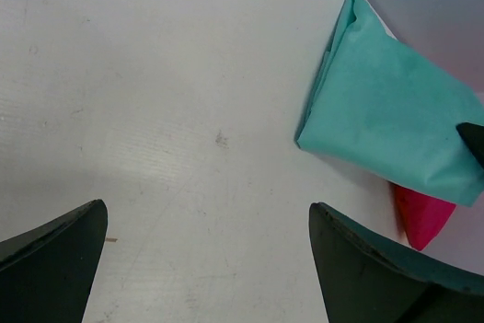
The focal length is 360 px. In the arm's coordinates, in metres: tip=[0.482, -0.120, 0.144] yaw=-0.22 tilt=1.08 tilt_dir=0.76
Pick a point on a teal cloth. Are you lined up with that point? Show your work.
Teal cloth: pixel (385, 111)
Going straight down, the gripper lands at: (77, 184)
Offset right in the image ≈ 0.334 m
Offset up in the image ≈ 0.065 m
Image right, in the arm's axes = (cos(yaw), sin(yaw)) = (cos(-0.22), sin(-0.22)) = (0.976, -0.218)
Image up, in the arm's axes = (-sin(yaw), cos(yaw)) = (0.218, 0.976)
Move = offset right * image right + offset up * image up = 0.334 * (0.976, -0.218) + 0.065 * (0.218, 0.976) = (0.340, -0.009) m
New position = tip + move = (0.482, -0.120) + (0.340, -0.009) = (0.822, -0.129) m
Length of the move = sqrt(0.340^2 + (-0.009)^2) = 0.340 m
Lined up (within 0.02 m)? 0.340 >= 0.02, so no
